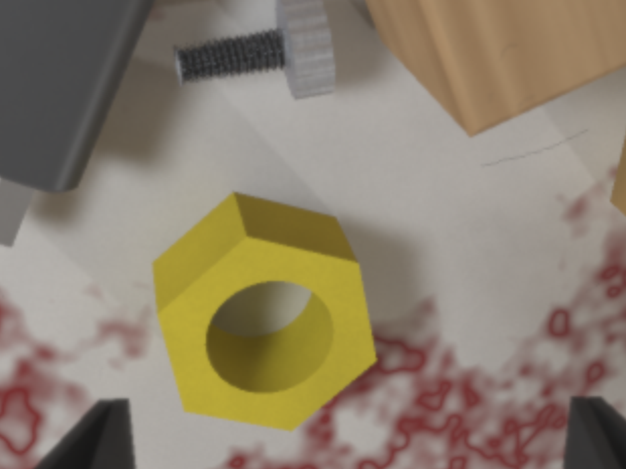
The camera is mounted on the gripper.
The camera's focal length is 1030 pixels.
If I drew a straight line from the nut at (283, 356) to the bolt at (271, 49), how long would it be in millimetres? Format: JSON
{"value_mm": 66}
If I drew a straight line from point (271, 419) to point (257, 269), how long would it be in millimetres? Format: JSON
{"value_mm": 33}
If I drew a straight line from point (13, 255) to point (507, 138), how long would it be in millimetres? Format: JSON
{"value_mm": 102}
